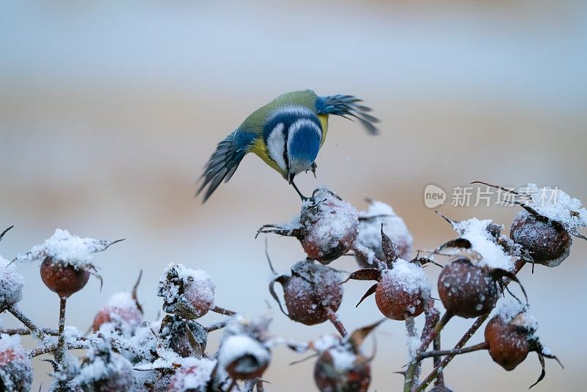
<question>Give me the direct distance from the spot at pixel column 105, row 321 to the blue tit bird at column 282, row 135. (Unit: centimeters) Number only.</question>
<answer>17.3</answer>
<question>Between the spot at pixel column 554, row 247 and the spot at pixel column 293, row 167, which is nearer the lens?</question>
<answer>spot at pixel column 554, row 247</answer>
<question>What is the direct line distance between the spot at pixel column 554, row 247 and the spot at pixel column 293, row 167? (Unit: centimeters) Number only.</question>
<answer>17.1</answer>
